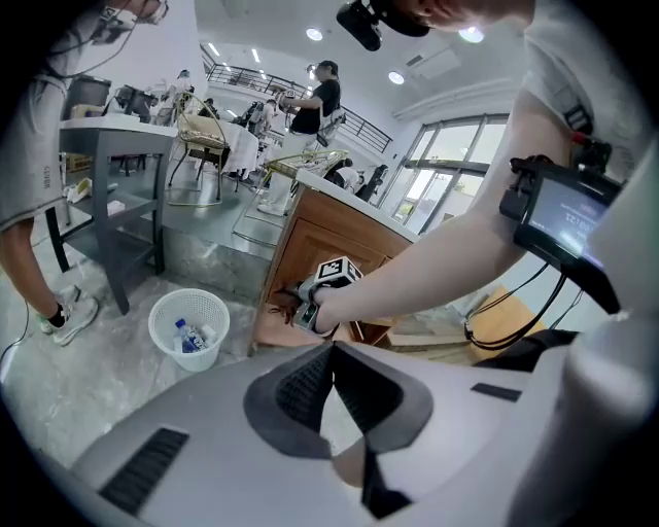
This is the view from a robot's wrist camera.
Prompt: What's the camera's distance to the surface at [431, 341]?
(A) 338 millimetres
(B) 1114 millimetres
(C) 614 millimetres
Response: B

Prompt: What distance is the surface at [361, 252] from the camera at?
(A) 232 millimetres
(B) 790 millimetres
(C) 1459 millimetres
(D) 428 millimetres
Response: D

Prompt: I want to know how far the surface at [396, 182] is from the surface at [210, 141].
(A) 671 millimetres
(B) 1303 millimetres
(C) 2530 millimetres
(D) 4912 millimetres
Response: D

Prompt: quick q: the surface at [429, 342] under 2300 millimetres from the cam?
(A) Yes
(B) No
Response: A

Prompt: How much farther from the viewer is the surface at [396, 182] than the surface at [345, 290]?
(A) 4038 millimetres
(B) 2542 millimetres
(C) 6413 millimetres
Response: A

